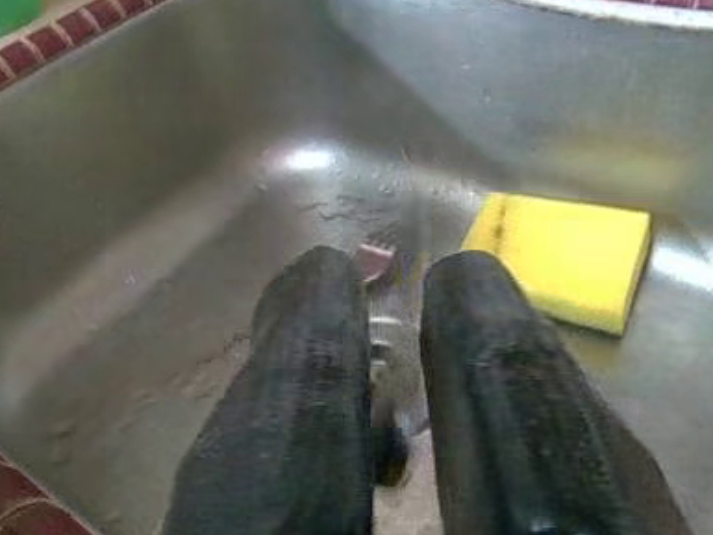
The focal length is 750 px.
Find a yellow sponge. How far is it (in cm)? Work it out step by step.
Position in the image: (575, 258)
Edge pixels: (471, 229), (640, 276)
Size in pixels = √((640 - 471)² + (276 - 229)²) = 175 px
Physical size ≈ 9.4 cm
Distance from the camera = focal length × physical size / size in pixels = 750 × 9.4 / 175 = 40.3 cm
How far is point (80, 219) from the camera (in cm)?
43.7
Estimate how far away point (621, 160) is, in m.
0.386
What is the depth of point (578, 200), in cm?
42.0
